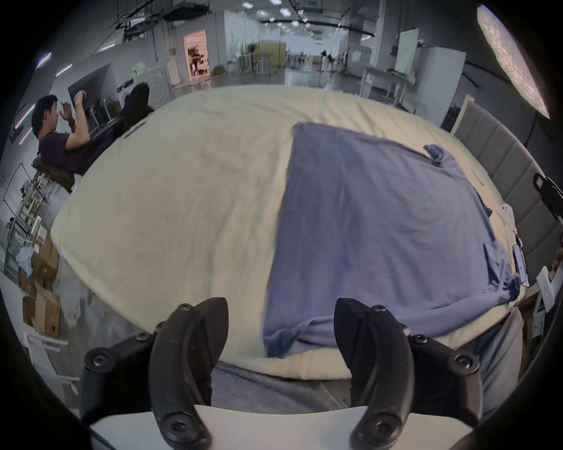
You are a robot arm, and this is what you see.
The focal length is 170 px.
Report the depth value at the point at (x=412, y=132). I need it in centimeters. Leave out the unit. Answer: 46.7
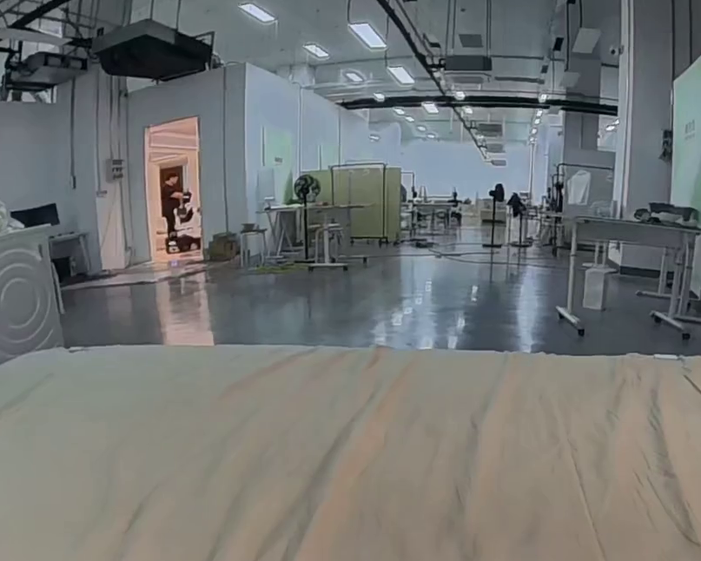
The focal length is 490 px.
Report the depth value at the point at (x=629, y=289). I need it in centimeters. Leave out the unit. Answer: 421.6
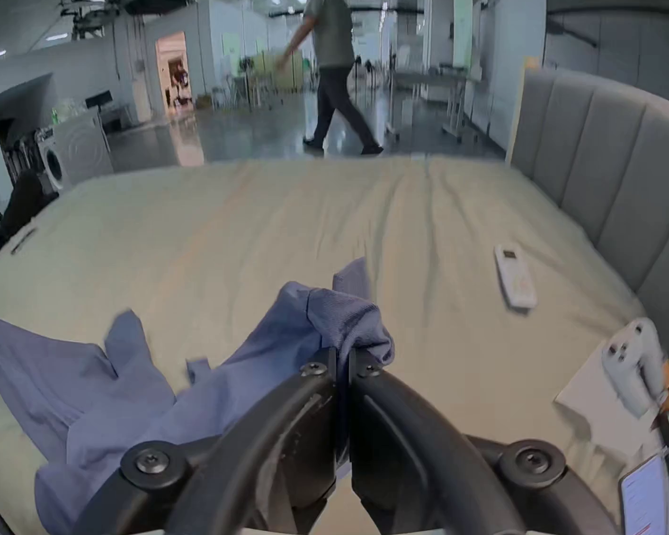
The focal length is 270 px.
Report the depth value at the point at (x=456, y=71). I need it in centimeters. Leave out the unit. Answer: 236.1
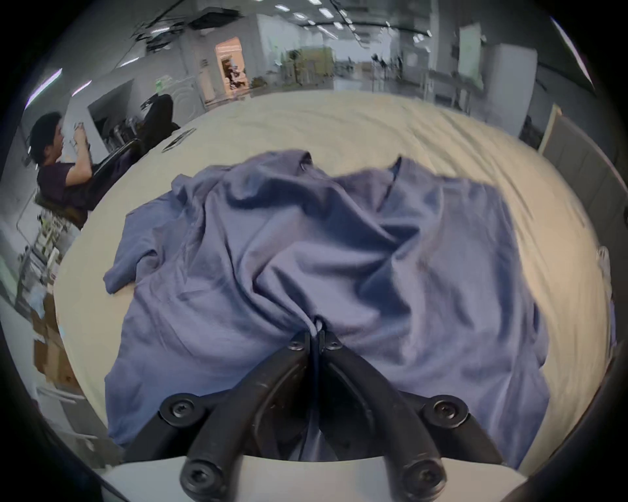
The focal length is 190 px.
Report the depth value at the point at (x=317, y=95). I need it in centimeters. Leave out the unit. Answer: 54.4
